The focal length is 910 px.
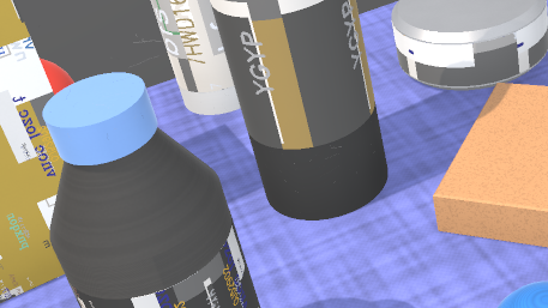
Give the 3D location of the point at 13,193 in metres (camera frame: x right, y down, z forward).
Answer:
(-0.109, 0.017, 0.398)

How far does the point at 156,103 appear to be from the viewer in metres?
0.542

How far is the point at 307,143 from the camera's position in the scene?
0.393 m

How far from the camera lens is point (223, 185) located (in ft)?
1.499

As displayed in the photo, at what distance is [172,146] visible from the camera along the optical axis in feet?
0.923

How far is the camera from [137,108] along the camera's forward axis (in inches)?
10.42

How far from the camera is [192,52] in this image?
495 millimetres

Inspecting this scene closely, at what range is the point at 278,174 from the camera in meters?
0.409

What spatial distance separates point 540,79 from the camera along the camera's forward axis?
47.2 centimetres

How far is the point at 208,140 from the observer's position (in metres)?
0.495
